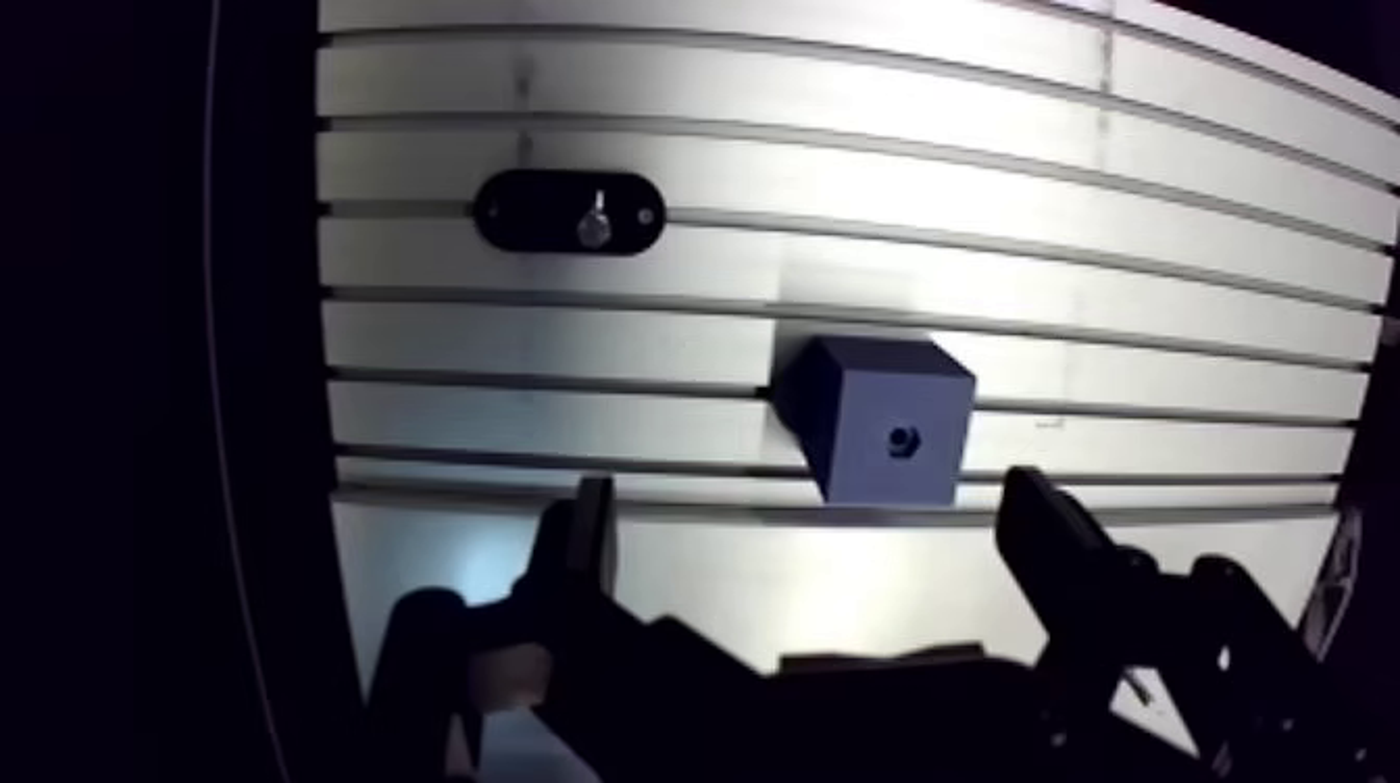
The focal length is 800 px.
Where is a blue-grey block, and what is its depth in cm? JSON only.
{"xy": [871, 394], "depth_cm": 39.4}
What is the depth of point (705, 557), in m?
0.49
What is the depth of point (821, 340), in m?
0.44
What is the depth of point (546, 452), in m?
0.47
